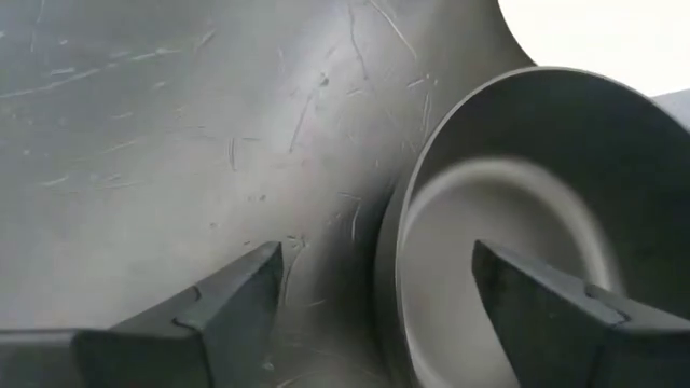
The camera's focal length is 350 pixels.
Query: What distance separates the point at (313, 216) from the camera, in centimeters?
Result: 14.2 cm
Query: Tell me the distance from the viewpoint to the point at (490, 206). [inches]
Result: 6.2 in
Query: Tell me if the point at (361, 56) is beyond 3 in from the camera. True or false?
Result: true
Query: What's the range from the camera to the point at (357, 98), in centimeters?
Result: 15.8 cm
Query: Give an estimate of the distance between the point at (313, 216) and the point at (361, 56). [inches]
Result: 3.1 in
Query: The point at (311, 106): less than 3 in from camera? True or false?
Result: false
